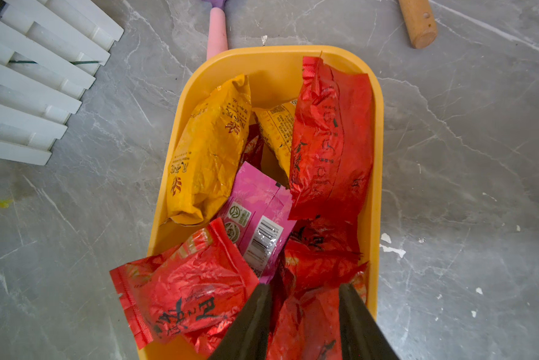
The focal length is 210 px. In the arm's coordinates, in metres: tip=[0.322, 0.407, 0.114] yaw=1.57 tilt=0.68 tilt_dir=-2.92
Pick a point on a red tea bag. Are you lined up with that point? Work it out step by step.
Red tea bag: pixel (305, 330)
Going straight down, the gripper lands at: (313, 271)
Gap right in the picture: about 0.000 m
Gap up in the picture: about -0.018 m
Picture right, in the arm's axes = (cos(yaw), sin(yaw)) = (cos(1.57), sin(1.57)) = (0.001, 1.000)
Picture up, in the arm's axes = (-sin(yaw), cos(yaw)) = (-1.000, 0.001)
Move = gap right * picture right + gap up * picture up = 0.000 * (0.001, 1.000) + (-0.018) * (-1.000, 0.001) = (0.018, 0.000) m
Target = tip + move = (0.322, 0.407) + (0.018, 0.000) = (0.340, 0.407) m
Length of the move = sqrt(0.018^2 + 0.000^2) = 0.018 m
Lined up (within 0.02 m)? 0.018 < 0.02, so yes
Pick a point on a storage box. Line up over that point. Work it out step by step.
Storage box: pixel (274, 63)
Going straight down, the gripper lands at: (313, 271)
Gap right in the picture: about -0.033 m
Gap up in the picture: about 0.152 m
Picture right, in the arm's axes = (cos(yaw), sin(yaw)) = (cos(1.57), sin(1.57)) = (0.001, 1.000)
Picture up, in the arm's axes = (-sin(yaw), cos(yaw)) = (-1.000, 0.001)
Move = gap right * picture right + gap up * picture up = -0.033 * (0.001, 1.000) + 0.152 * (-1.000, 0.001) = (-0.152, -0.033) m
Target = tip + move = (0.322, 0.407) + (-0.152, -0.033) = (0.170, 0.374) m
Length of the move = sqrt((-0.152)^2 + (-0.033)^2) = 0.156 m
Lined up already (within 0.02 m)? 0.156 >= 0.02, so no
